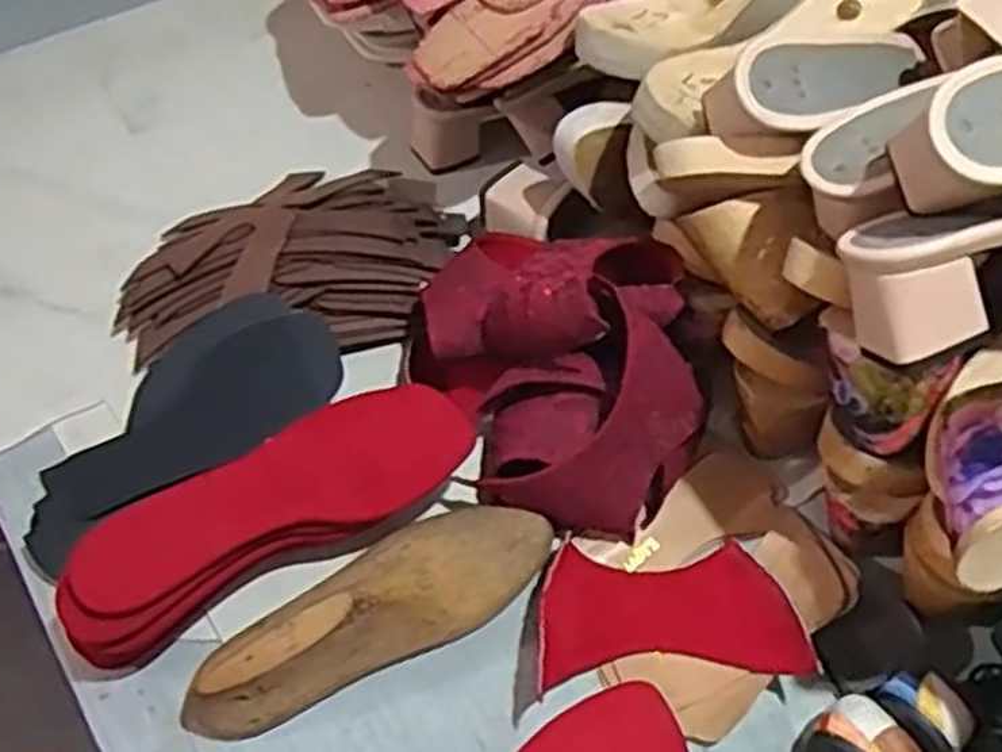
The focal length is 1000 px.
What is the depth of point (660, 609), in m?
0.610
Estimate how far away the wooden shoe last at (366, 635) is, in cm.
60.3
